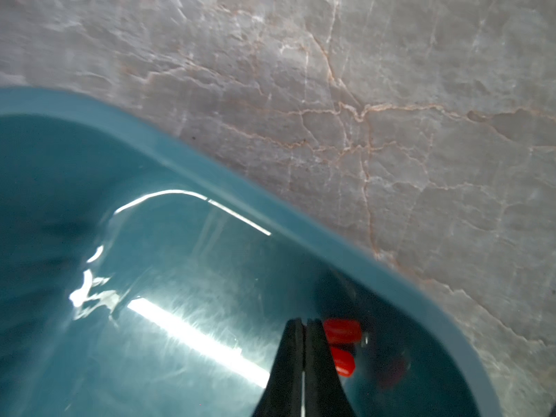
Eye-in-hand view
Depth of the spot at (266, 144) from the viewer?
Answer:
11.4 centimetres
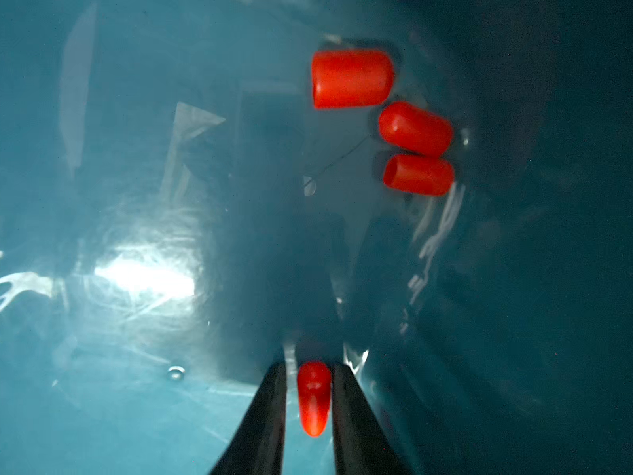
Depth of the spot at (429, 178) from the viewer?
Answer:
7.4 centimetres
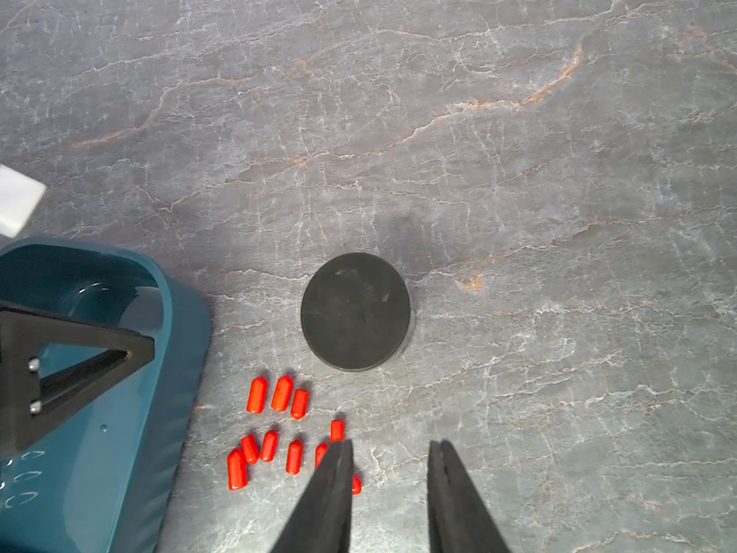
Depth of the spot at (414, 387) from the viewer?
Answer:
26.1 centimetres
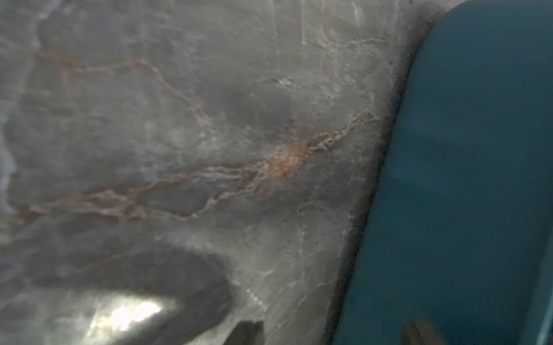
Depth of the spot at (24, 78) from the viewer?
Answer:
6.8 centimetres
